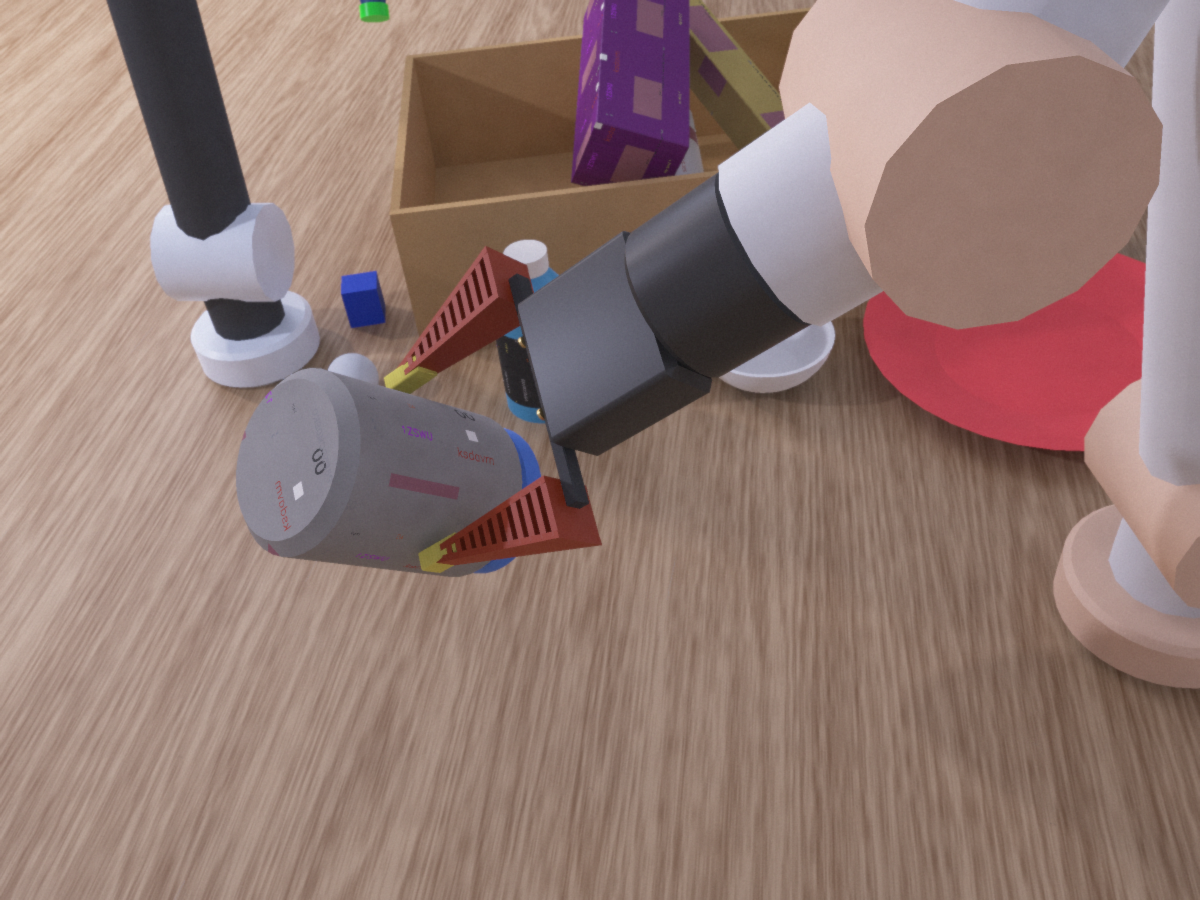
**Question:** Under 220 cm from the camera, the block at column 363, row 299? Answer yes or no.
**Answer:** yes

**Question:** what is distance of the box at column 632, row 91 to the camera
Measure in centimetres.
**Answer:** By my estimate, the box at column 632, row 91 is 83.3 cm from the camera.

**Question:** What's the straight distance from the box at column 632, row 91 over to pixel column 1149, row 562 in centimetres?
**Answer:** The straight-line distance between the box at column 632, row 91 and pixel column 1149, row 562 is 49.7 cm.

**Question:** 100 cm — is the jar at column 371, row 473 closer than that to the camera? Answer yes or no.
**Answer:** yes

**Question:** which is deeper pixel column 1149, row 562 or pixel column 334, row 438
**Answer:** Seen from the camera, of pixel column 1149, row 562 and pixel column 334, row 438 the further one is pixel column 1149, row 562.

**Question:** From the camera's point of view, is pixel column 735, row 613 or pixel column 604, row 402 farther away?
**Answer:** Comparing how far pixel column 604, row 402 and pixel column 735, row 613 are from the camera, the farther is pixel column 735, row 613.

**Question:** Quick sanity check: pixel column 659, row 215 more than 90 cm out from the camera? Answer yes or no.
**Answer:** no

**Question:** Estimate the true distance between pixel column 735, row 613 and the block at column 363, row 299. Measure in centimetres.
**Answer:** Measured point to point, pixel column 735, row 613 and the block at column 363, row 299 are 43.5 cm apart.

